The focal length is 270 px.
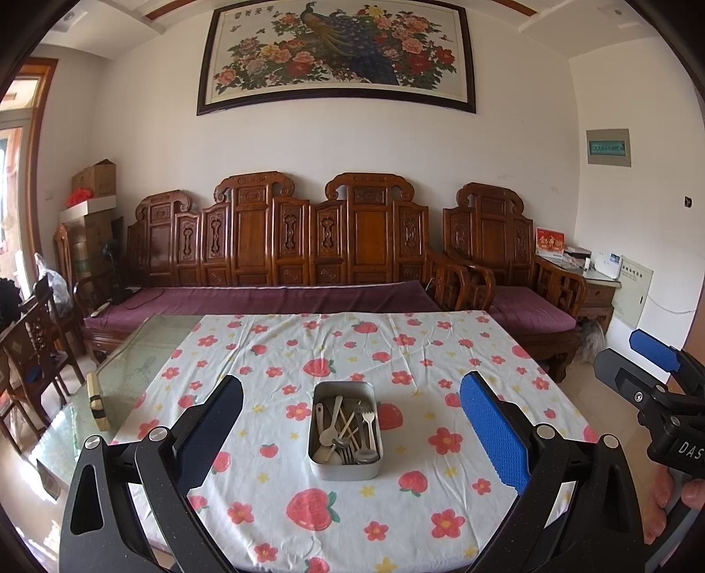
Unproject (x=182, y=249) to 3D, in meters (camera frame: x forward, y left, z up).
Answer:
(1.502, 1.110, 0.329)

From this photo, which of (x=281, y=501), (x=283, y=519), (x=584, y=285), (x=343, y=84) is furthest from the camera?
(x=343, y=84)

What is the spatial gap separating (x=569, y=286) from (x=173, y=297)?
2321mm

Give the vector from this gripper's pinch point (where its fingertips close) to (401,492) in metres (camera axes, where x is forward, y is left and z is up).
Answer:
(0.227, -0.080, -0.280)

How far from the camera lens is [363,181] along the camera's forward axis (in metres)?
1.464

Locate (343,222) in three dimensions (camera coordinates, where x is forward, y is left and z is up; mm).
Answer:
(1520, 50, 445)

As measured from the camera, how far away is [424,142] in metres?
1.413

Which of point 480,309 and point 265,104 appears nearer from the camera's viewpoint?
point 480,309

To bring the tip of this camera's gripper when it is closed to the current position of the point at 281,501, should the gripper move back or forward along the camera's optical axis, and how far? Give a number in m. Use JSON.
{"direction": "forward", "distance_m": 0.205}

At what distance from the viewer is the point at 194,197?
4.842ft

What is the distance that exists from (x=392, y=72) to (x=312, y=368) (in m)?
1.699

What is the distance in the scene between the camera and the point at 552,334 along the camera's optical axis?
1.078 metres

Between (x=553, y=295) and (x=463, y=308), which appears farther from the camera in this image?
(x=553, y=295)

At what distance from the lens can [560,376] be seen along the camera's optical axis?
1.224 m

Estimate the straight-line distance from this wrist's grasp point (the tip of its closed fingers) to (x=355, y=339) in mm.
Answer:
681

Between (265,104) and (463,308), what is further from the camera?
(265,104)

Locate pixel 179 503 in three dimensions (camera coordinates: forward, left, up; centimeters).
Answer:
(4.0, 4.0, -4.8)

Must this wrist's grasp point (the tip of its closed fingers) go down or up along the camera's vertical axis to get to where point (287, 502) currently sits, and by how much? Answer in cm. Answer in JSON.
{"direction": "down", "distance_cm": 28.7}

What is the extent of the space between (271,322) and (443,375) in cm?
57.4

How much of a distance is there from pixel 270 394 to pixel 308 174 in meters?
1.323

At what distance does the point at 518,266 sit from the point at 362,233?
42.10 inches

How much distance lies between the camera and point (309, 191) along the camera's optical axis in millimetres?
1518

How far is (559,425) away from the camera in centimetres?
43.5

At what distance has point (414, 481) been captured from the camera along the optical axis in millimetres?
377

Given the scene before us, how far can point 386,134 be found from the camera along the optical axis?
1.397 metres

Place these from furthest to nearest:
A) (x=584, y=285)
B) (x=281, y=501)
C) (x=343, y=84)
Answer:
(x=343, y=84) → (x=584, y=285) → (x=281, y=501)

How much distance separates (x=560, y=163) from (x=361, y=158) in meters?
1.548
